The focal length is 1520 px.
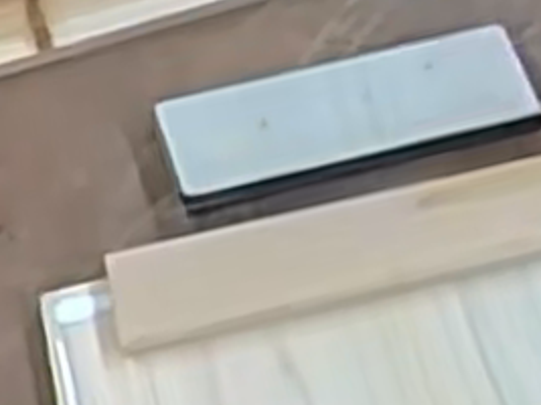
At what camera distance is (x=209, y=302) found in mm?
426

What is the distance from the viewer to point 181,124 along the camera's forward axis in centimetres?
45.0

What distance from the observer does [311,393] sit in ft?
1.395

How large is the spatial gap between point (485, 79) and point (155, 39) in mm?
103

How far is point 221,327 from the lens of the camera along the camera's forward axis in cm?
42.6

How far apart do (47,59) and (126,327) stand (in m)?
0.096

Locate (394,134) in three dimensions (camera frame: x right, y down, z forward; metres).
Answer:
(0.037, -0.020, 0.453)

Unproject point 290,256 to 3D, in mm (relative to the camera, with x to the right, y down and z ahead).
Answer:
(6, 15, 431)

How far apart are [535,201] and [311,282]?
0.070 m

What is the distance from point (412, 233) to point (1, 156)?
0.127 m

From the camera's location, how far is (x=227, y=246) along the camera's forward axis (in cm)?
43.1

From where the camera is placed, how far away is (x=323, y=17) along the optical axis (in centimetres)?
48.3

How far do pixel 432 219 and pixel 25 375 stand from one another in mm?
125

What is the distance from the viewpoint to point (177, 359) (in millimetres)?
427

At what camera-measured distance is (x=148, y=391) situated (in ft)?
1.389

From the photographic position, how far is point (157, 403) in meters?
0.422

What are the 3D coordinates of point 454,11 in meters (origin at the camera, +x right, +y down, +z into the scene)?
(0.059, -0.061, 0.484)
